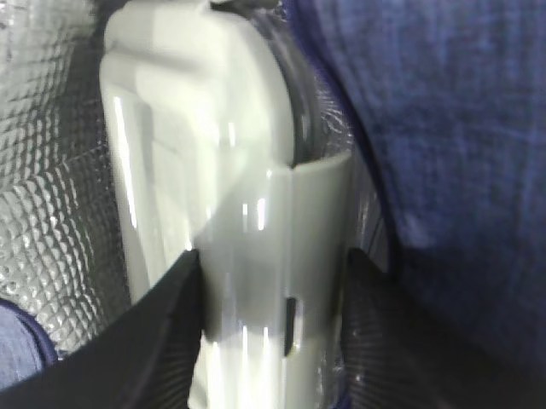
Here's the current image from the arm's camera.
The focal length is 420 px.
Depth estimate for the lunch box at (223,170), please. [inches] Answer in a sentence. The z-distance from the camera to the lunch box at (223,170) is 3.7 inches.
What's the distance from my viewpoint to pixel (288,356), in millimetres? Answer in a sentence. From where the picture was taken, pixel (288,356) is about 107 millimetres away.
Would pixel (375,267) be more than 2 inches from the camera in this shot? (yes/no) Yes
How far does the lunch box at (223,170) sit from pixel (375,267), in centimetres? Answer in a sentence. The estimated distance from the lunch box at (223,170) to pixel (375,267) is 4.4 centimetres.
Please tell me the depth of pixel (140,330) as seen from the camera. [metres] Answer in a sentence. Measured from the camera, pixel (140,330) is 0.077 metres away.
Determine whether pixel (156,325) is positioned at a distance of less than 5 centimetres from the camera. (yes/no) No
